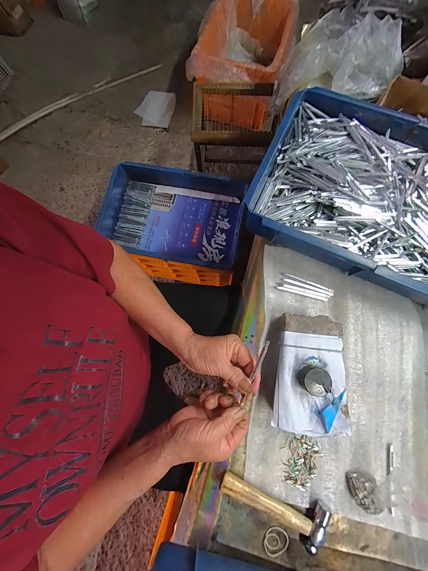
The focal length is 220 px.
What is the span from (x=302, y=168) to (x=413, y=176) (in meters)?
0.17

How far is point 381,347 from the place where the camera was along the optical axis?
34.9cm

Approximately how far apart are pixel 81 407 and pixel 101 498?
126 millimetres

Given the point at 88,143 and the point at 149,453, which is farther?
the point at 88,143

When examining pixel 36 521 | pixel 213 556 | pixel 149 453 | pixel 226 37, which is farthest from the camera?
pixel 226 37

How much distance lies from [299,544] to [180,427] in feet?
0.84

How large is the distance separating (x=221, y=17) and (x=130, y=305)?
3.976 ft

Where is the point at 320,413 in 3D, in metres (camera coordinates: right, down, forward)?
(0.151, 0.181, 0.307)

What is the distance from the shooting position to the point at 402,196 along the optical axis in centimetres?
35.8

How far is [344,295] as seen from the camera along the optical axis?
1.228ft

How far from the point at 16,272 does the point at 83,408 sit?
0.15 metres

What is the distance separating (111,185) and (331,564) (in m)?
0.92

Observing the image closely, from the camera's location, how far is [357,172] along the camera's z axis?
0.37 m

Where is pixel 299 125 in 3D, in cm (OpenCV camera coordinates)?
(15.5, -28.9, 39.1)

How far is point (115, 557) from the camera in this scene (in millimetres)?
711

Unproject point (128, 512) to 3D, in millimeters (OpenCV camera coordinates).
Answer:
(-296, 782, 747)

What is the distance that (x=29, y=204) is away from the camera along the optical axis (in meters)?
0.20

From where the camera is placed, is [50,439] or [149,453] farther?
[149,453]

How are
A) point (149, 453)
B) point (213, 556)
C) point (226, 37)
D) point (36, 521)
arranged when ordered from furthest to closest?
point (226, 37)
point (213, 556)
point (149, 453)
point (36, 521)

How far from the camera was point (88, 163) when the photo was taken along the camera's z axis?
37.96 inches

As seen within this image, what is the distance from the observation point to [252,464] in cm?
33.4

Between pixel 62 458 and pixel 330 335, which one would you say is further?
pixel 330 335

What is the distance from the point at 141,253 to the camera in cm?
63.3
